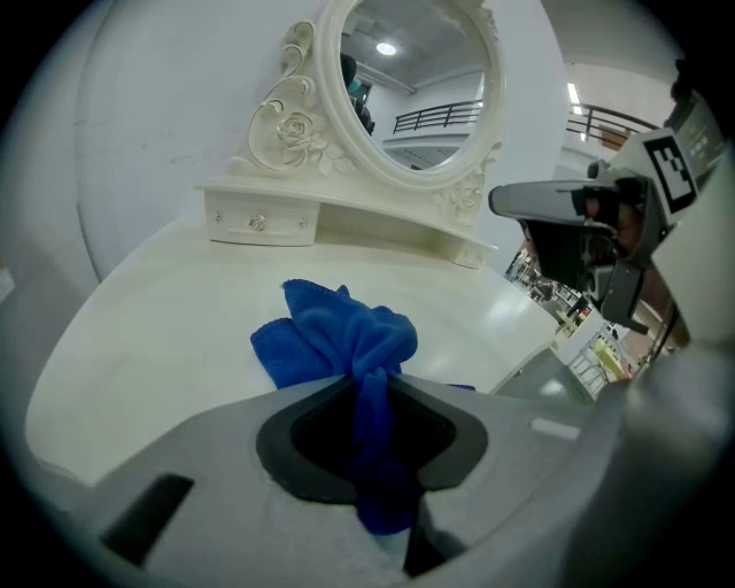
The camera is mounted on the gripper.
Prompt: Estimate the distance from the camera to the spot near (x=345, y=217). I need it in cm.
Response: 36.8

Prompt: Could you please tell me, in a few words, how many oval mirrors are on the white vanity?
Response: One oval mirror

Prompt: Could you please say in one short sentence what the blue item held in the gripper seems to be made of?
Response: It seems to be made of soft fabric.

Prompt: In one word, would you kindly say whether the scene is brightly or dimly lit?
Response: Brightly

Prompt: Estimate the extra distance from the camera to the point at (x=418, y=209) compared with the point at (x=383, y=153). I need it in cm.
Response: 13.5

